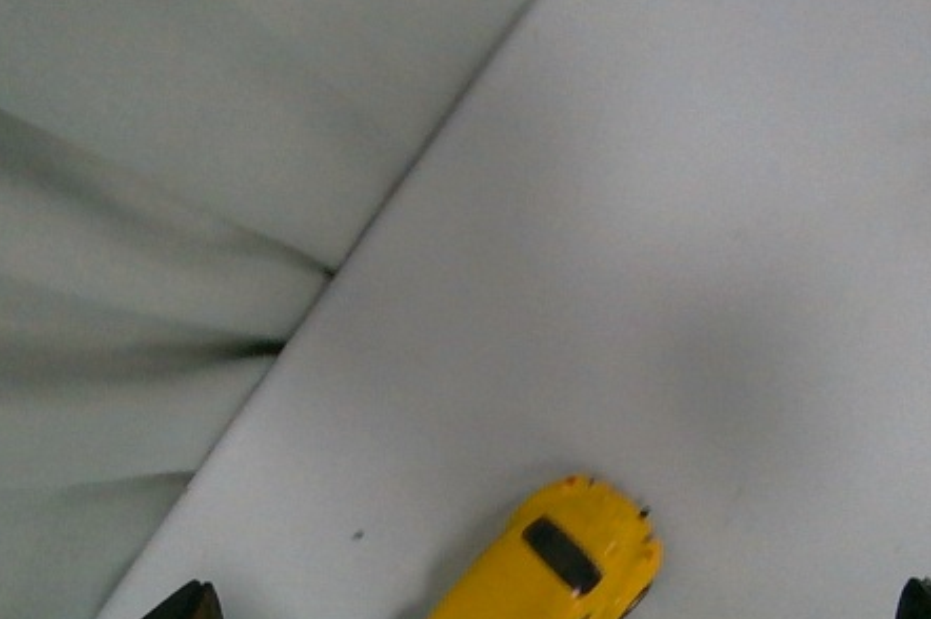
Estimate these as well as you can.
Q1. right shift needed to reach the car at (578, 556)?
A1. Yes.

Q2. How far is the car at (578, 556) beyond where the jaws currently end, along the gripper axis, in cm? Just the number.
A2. 11.2

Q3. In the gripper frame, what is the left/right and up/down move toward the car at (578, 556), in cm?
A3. right 2.2 and down 8.9

